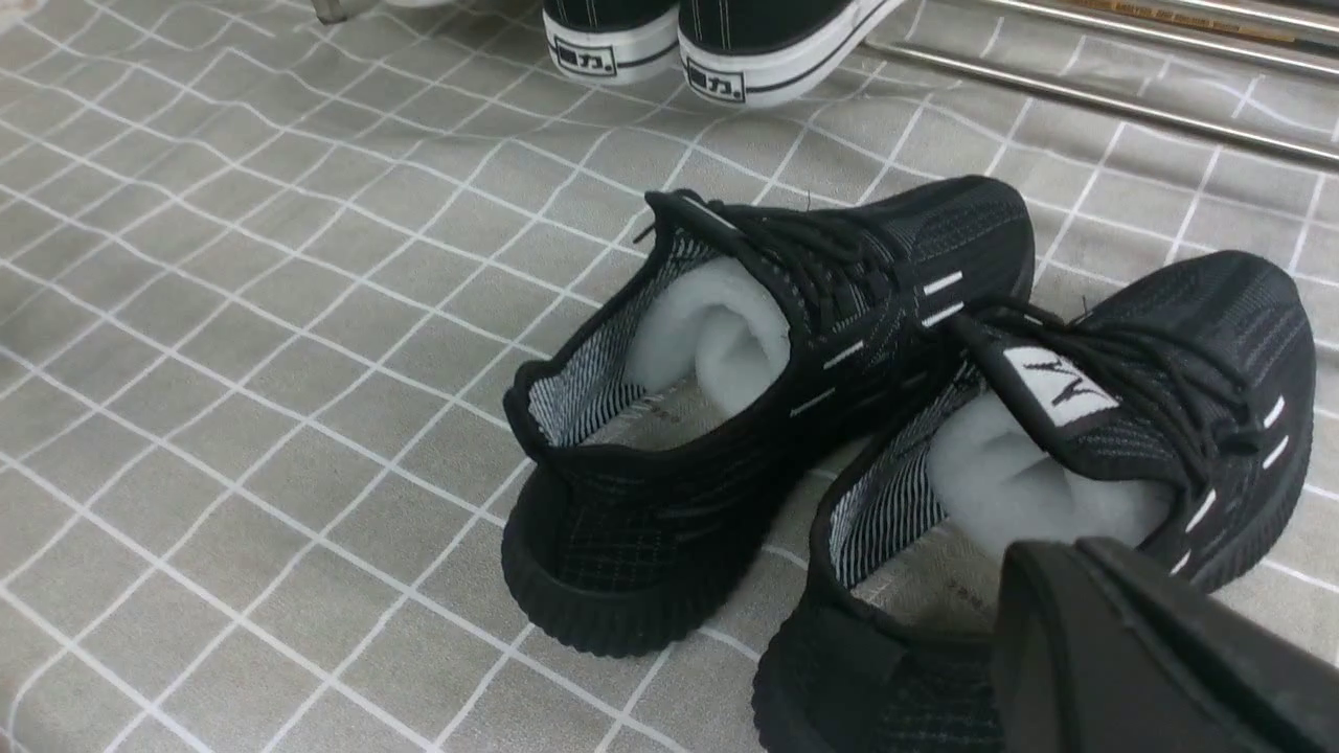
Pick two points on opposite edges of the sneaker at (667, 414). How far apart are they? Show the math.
Actual span ≈ 20.3 cm
Endpoints: (505, 580), (878, 202)
Apparent span = sqrt((878 - 505)^2 + (580 - 202)^2) = 531 px
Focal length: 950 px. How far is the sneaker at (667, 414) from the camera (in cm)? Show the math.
Depth = focal length * actual span / apparent span = 950 * 20.3 / 531 = 36.3 cm
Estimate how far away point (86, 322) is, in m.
0.496
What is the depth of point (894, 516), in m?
0.306
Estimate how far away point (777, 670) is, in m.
0.285
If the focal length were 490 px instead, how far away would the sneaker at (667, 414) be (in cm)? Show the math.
Depth = focal length * actual span / apparent span = 490 * 20.3 / 531 = 18.7 cm
